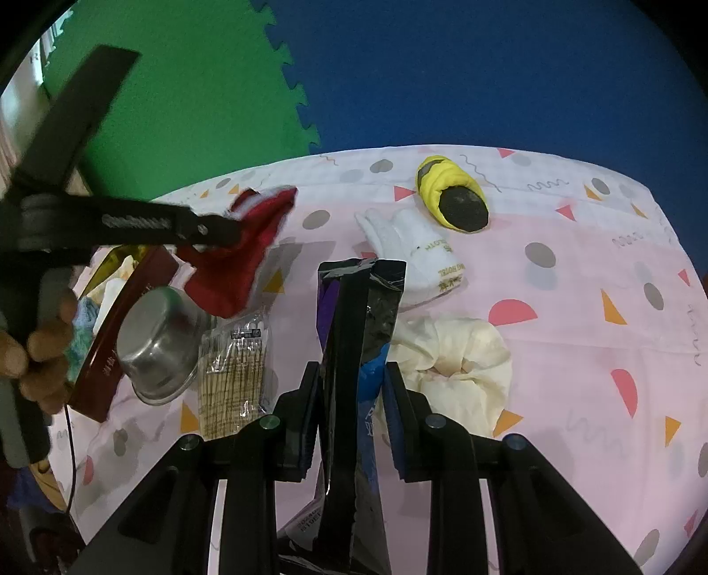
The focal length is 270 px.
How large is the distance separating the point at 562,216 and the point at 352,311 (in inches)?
10.16

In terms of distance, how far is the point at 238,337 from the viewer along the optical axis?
0.626ft

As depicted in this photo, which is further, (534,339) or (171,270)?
(171,270)

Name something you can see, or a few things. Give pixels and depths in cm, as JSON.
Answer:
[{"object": "black packet", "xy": [361, 310], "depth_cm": 11.1}]

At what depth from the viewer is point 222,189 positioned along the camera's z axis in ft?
1.342

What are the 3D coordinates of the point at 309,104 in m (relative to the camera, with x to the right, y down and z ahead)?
(-0.064, -0.297, 0.331)

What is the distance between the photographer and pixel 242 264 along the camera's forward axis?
0.583 feet

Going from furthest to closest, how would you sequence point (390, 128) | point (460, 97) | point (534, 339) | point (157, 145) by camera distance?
point (157, 145)
point (390, 128)
point (460, 97)
point (534, 339)

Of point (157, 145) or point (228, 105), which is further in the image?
point (157, 145)

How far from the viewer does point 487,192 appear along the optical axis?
0.253 meters

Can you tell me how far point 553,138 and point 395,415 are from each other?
41.5 centimetres

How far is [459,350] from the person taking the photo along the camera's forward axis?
5.68 inches

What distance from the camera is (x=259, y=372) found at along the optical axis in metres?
0.183

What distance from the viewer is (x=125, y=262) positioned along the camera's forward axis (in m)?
0.295

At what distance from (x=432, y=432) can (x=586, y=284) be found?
20.1 centimetres

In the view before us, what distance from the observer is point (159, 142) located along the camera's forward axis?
0.416 metres

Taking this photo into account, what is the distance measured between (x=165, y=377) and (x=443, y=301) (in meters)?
0.231

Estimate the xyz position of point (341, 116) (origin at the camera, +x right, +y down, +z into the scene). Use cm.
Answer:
(-1.5, -27.3, 33.8)
